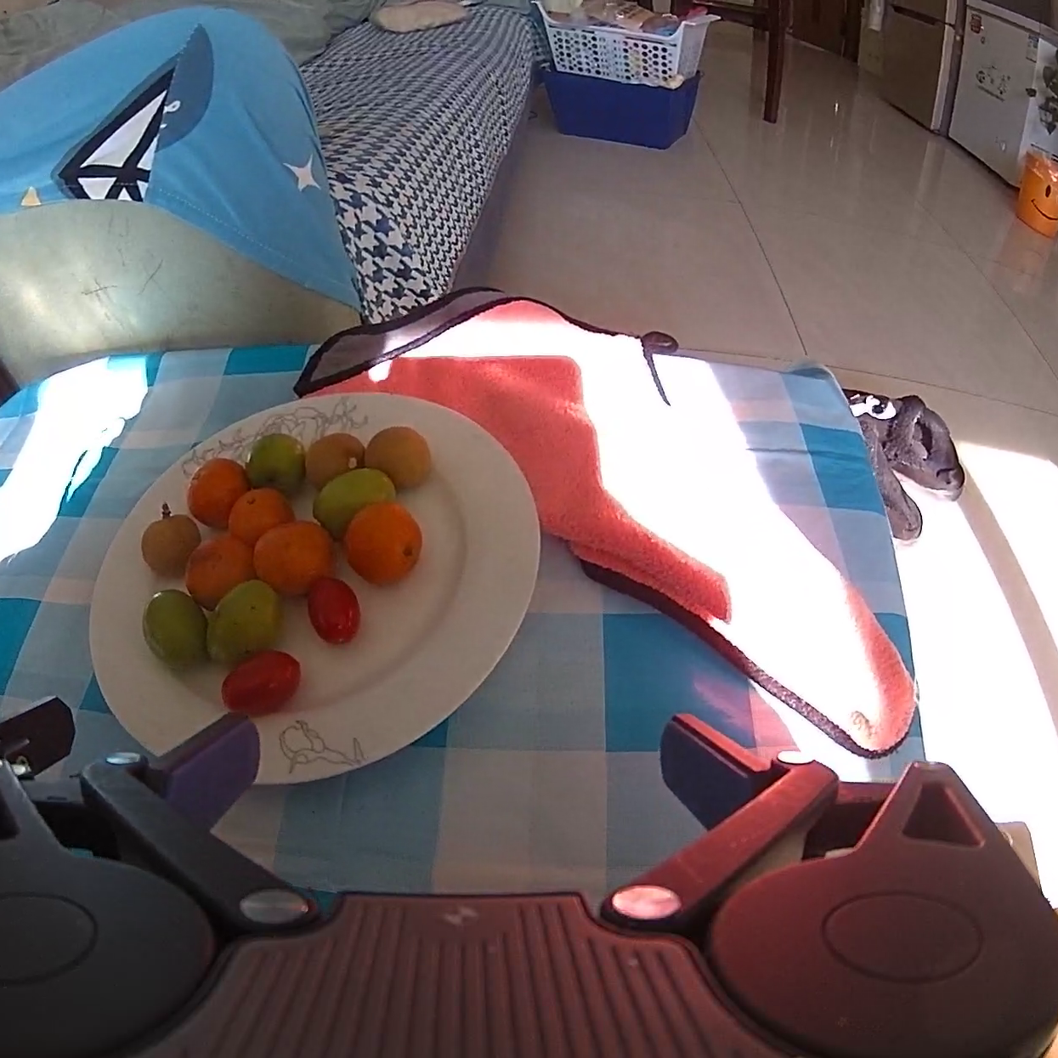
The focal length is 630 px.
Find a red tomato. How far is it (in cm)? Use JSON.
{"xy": [332, 603], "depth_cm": 23.6}
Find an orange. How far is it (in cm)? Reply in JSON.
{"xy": [384, 539], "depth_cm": 24.1}
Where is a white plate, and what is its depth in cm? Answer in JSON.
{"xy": [436, 630], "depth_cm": 23.7}
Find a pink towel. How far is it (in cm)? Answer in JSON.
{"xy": [635, 458], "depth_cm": 24.9}
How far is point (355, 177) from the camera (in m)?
0.40
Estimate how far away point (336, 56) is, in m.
0.89
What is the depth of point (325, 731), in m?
0.21
